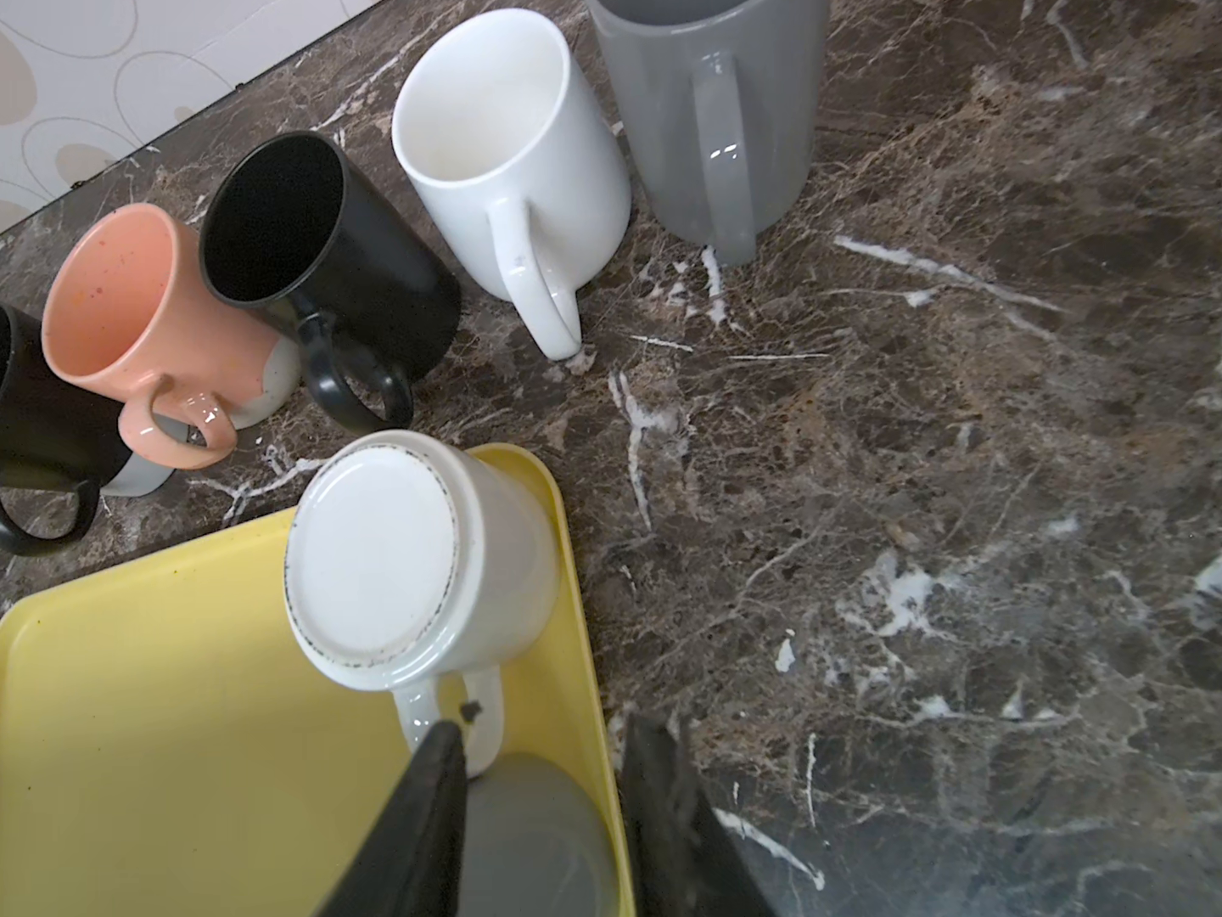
**Question:** For a two-finger grasp, how wide is the black mug at pixel [283, 244] (inches)? Just the number.
**Answer:** 2.8

**Question:** How much distance separates the camera from the black mug at pixel [283, 244] (inches)? Just the number.
**Answer:** 11.2

**Question:** Could you tell me how far apart the white mug at pixel [481, 181] and the black mug at pixel [283, 244] really are (inches)? Just the number.
**Answer:** 5.0

